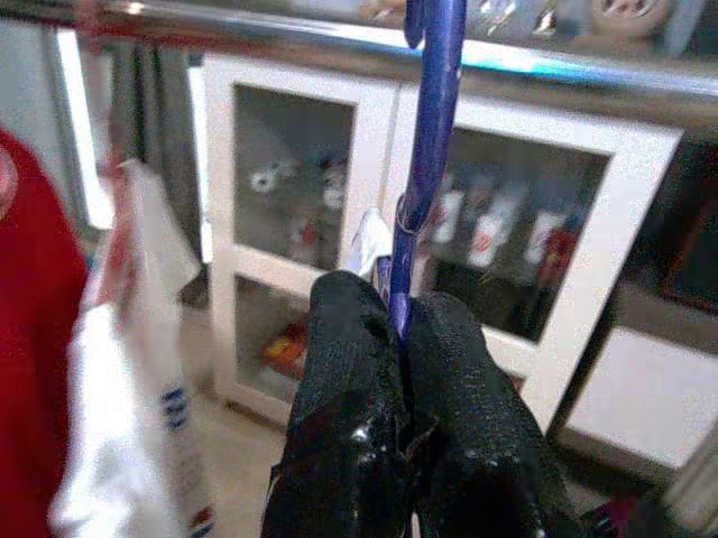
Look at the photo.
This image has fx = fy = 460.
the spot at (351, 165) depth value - 74.4 cm.
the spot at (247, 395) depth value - 109.0 cm.
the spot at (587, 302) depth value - 68.7 cm.
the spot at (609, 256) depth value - 64.7 cm.
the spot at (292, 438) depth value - 6.2 cm.
